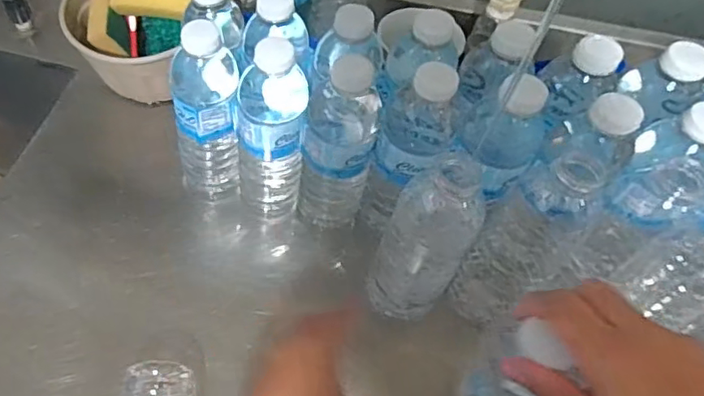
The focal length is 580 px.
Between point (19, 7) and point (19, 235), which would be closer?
point (19, 235)

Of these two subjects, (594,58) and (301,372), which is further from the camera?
(594,58)

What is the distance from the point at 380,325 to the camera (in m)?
0.572

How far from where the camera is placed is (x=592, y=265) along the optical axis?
1.818 feet

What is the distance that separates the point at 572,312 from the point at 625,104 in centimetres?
18.7

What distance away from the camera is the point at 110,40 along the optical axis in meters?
0.587

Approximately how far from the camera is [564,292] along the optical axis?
34.2 centimetres

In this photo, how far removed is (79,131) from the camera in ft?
1.977

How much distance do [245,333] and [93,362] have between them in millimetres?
139

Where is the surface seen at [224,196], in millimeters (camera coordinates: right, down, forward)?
(-135, -1, 598)

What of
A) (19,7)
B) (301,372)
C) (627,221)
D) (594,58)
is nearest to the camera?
(301,372)

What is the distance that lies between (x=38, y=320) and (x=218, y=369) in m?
0.175

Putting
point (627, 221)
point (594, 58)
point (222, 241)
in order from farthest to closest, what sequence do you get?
point (222, 241)
point (627, 221)
point (594, 58)

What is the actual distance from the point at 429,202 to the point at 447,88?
0.288ft

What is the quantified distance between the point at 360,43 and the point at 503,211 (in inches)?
7.04

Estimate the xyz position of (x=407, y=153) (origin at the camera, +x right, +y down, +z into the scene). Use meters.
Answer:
(0.041, -0.037, 0.487)

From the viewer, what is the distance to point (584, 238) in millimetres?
533

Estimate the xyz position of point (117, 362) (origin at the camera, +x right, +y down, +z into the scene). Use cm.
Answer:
(-21.2, 14.9, 50.8)

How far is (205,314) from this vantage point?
54.8 centimetres

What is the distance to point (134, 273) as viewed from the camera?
1.817 ft

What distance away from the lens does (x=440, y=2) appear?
0.648m

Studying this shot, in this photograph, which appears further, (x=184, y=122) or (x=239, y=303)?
(x=239, y=303)

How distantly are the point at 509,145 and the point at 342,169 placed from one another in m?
0.130
